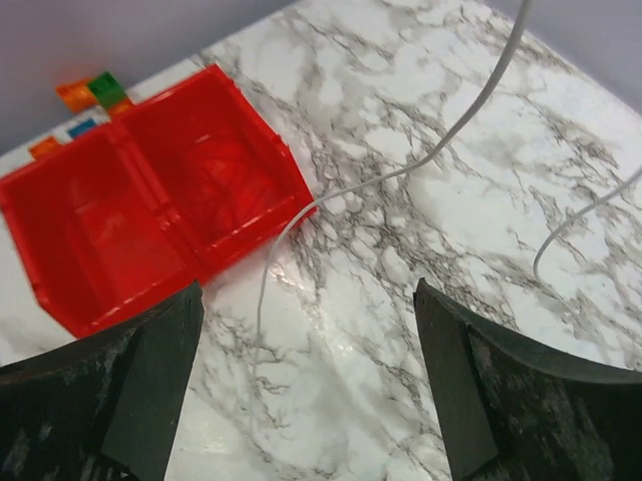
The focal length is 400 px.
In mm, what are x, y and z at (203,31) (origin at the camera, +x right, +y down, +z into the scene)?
(-163, -285, 527)

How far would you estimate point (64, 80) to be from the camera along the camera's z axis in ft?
1.57

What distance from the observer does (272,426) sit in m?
0.34

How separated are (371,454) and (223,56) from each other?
0.49 meters

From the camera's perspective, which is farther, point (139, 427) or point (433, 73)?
point (433, 73)

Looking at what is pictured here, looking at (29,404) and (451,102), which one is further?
(451,102)

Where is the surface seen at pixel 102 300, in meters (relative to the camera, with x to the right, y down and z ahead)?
(-0.219, 0.057, 0.388)

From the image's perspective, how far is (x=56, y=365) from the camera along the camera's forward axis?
77 millimetres

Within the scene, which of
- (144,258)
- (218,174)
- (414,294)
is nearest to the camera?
(414,294)

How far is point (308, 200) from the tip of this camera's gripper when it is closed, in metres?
0.24

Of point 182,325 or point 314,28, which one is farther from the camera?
point 314,28

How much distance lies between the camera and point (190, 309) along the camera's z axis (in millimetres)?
135

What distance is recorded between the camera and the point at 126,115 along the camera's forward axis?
37.8cm

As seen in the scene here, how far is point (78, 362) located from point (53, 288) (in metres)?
0.30

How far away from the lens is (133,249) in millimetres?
409

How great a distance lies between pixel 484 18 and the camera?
51.7 cm

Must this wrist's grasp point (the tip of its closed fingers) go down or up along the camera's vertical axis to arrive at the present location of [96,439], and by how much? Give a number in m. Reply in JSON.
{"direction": "down", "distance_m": 0.021}

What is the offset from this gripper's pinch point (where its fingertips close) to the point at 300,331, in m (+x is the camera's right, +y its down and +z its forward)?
(-0.016, 0.064, 0.221)

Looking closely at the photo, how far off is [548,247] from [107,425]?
41.0 cm

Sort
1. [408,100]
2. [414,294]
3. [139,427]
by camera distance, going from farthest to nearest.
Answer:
[408,100] → [414,294] → [139,427]

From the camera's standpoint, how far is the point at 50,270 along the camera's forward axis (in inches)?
13.43

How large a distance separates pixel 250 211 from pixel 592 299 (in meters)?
0.35

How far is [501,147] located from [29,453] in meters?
0.47

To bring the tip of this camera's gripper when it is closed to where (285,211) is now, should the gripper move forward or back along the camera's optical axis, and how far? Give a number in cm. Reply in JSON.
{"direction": "forward", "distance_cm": 22.7}

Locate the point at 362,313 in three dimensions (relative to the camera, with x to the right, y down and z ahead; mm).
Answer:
(37, 67, 374)

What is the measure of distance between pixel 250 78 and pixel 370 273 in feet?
0.96

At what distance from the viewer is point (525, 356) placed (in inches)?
3.12
